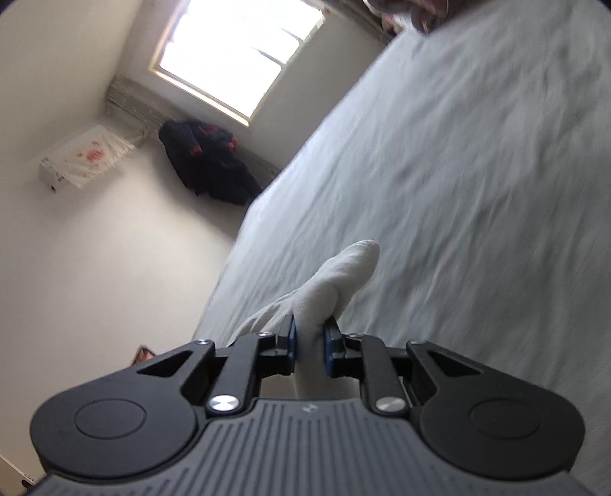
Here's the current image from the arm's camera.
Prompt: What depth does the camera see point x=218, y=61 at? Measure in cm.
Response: 214.4 centimeters.

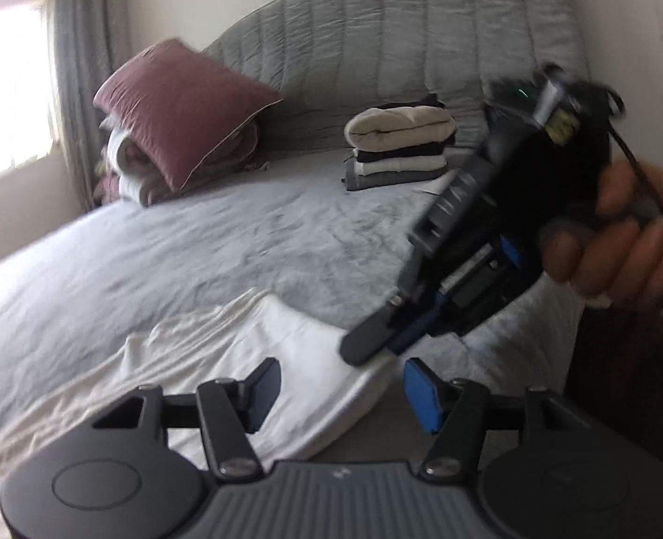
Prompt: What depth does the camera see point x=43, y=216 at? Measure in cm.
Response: 175.2 centimeters.

